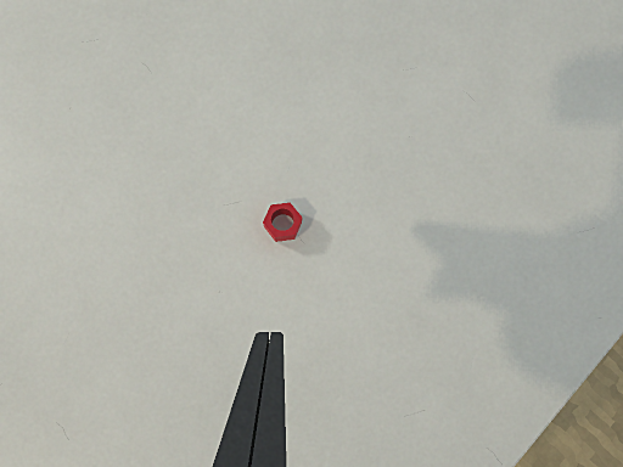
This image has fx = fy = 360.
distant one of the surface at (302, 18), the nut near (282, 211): The surface at (302, 18).
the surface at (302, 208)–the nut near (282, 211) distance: 14 millimeters.
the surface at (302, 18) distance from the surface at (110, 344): 241 millimeters.
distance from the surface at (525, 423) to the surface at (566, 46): 254 millimeters.
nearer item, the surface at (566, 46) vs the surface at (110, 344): The surface at (110, 344).
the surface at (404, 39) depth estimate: 256 millimeters.
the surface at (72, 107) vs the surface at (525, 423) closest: The surface at (525, 423).
